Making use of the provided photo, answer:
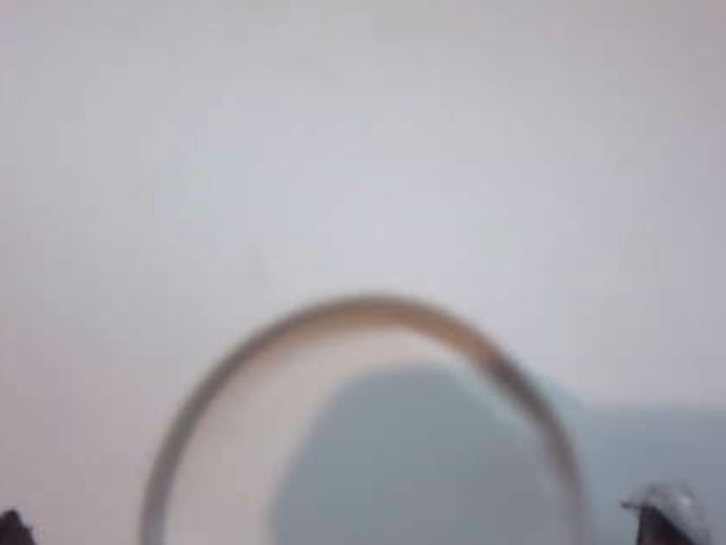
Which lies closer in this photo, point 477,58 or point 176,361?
point 176,361

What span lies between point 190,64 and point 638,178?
0.451ft

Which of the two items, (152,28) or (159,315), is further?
(152,28)

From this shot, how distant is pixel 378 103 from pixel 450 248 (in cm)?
5.2

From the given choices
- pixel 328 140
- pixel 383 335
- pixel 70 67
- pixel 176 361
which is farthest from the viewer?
pixel 70 67

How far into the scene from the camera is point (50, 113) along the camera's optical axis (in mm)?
236

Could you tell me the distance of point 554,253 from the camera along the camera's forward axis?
201 mm

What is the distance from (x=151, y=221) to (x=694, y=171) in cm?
15.0

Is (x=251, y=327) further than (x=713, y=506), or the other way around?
(x=251, y=327)

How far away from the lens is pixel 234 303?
0.671 feet

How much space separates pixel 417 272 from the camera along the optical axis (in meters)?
0.203

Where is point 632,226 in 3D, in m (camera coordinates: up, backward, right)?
(0.012, -0.202, 0.071)

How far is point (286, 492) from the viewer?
0.101 m

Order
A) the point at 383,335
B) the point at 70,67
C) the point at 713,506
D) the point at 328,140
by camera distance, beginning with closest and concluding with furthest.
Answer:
the point at 383,335 < the point at 713,506 < the point at 328,140 < the point at 70,67

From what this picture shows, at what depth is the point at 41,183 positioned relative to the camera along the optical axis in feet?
0.741

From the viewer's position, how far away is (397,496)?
0.099 metres

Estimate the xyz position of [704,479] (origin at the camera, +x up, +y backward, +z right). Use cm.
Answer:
(-4.6, -17.5, 7.7)

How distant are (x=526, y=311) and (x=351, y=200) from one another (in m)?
0.057

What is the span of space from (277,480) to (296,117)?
5.69 inches

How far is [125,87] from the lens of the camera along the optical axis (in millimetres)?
237

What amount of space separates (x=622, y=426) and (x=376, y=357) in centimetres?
9.8

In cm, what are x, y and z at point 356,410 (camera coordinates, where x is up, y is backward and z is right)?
(-1.8, -10.5, -0.1)

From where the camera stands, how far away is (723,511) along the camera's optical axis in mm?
172
